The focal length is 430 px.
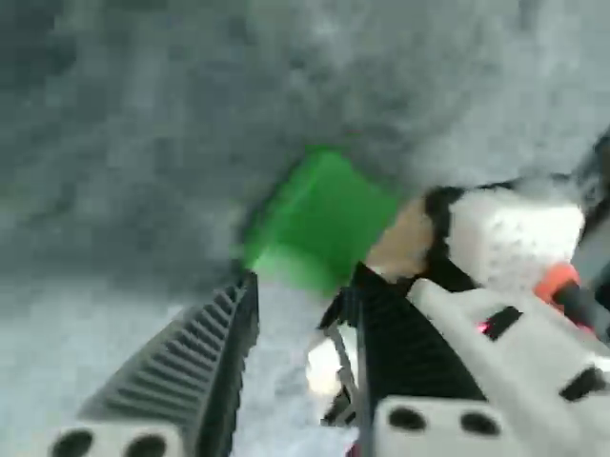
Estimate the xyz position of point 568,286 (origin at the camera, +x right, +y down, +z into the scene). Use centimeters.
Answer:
(10.6, 2.4, 16.8)

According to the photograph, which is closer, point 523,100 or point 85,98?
point 85,98

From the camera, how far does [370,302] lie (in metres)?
0.111

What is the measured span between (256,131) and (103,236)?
41 mm

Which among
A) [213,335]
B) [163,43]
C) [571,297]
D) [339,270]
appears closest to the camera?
[163,43]

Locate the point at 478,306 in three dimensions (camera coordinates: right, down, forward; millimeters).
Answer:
(61, 27, 145)

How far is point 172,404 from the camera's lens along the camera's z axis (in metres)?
0.080

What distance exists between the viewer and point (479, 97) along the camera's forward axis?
0.397 ft

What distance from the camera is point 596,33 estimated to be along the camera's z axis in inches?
5.01

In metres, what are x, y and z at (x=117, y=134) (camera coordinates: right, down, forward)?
(-0.034, -0.017, 0.084)

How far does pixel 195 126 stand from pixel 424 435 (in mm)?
71

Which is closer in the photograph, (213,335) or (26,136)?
(26,136)

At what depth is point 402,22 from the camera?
0.097 meters

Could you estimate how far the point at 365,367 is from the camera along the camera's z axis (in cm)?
9.1

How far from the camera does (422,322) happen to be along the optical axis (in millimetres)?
102

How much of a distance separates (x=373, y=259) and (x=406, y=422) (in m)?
0.076

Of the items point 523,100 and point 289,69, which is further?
point 523,100

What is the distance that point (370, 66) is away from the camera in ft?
0.328

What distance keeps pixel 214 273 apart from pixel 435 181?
0.236ft

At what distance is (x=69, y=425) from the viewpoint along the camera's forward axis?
0.072m

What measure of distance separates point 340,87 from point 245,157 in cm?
2.7

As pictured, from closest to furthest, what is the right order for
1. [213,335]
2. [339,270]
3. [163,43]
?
[163,43] → [213,335] → [339,270]
